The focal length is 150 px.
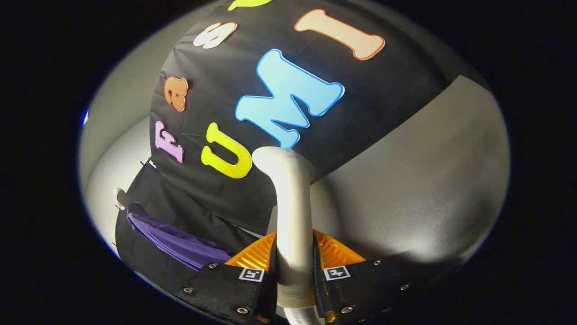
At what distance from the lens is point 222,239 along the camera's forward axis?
93.9 centimetres

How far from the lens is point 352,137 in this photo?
17.60 inches

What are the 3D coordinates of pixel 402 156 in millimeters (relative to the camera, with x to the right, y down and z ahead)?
(122, -15, 133)

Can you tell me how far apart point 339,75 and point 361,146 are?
27.2 centimetres

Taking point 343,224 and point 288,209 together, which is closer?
point 288,209

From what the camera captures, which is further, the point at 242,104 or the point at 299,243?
the point at 242,104

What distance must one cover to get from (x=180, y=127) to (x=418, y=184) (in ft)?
3.21

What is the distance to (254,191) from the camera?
0.76m

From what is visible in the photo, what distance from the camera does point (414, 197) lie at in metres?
0.10

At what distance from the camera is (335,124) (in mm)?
441

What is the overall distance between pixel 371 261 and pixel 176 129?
1.01 metres

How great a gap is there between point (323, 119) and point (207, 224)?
3.802 feet

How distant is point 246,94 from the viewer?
1.476 ft

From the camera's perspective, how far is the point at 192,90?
470 mm

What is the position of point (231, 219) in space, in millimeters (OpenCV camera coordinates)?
(-436, 416, 922)

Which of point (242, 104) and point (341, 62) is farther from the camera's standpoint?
point (242, 104)

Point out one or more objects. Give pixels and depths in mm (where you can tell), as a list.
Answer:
- small white hook [119, 196]
- grey booth wall [405, 194]: 109 mm
- purple garment [180, 241]
- white garment steamer [293, 216]: 119 mm
- pale wall [117, 135]
- black cloth wall [360, 102]: 367 mm

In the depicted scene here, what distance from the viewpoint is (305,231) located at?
0.370 feet
